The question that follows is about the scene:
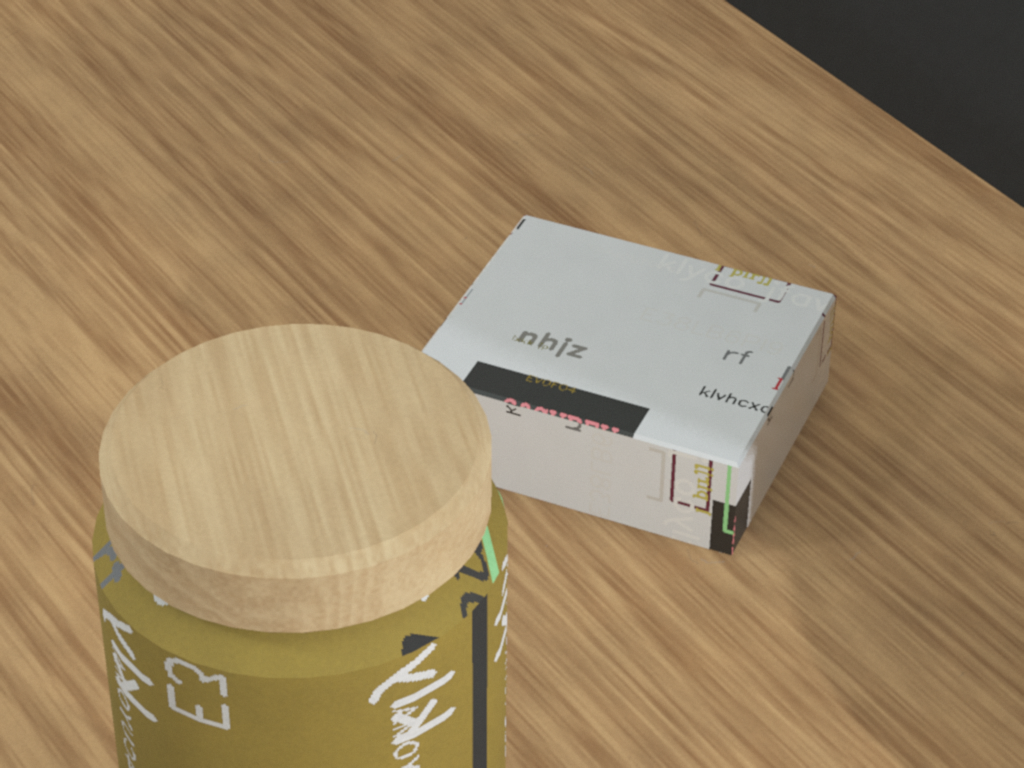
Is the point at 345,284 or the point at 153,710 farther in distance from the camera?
the point at 345,284

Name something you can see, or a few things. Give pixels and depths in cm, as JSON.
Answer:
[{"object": "box", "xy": [637, 378], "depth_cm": 62.3}]

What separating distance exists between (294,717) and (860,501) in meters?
0.257

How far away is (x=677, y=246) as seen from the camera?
714mm

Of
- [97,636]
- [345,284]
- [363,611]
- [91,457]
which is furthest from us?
[345,284]

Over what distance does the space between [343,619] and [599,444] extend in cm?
22.2

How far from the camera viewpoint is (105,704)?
1.896ft

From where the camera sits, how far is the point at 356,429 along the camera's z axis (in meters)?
0.414

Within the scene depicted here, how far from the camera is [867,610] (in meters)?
0.603

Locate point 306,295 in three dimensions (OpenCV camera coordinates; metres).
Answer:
(-0.054, -0.023, 0.695)

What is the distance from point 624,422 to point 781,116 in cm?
18.4

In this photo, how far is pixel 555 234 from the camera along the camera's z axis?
668 mm

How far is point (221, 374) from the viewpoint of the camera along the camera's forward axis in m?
0.424

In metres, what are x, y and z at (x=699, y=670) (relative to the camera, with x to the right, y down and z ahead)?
(0.042, 0.064, 0.588)

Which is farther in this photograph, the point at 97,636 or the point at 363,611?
the point at 97,636

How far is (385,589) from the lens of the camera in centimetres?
39.6

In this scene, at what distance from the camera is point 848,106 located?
30.26 inches

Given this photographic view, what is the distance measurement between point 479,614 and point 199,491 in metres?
0.048
